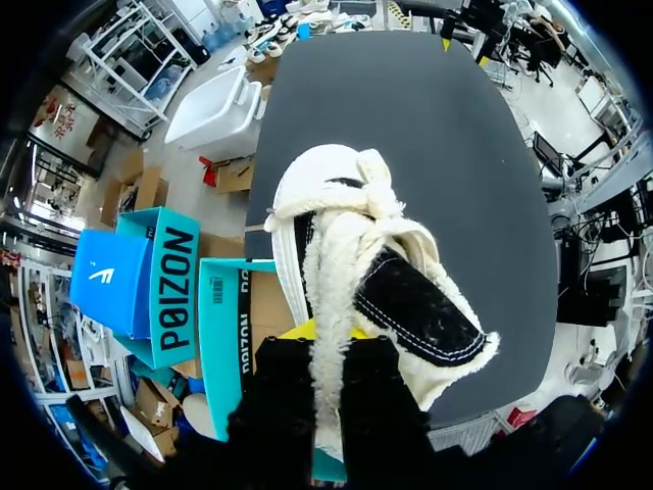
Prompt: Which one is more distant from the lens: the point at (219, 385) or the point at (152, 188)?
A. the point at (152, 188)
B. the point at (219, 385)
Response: A. the point at (152, 188)

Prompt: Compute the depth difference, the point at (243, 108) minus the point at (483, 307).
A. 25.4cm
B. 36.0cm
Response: B. 36.0cm

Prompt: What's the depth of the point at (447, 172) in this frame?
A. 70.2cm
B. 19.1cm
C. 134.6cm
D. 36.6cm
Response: D. 36.6cm

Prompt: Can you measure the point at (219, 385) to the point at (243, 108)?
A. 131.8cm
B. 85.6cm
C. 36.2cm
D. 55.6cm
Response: B. 85.6cm

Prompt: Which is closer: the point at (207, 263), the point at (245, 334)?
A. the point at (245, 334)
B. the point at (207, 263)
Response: B. the point at (207, 263)

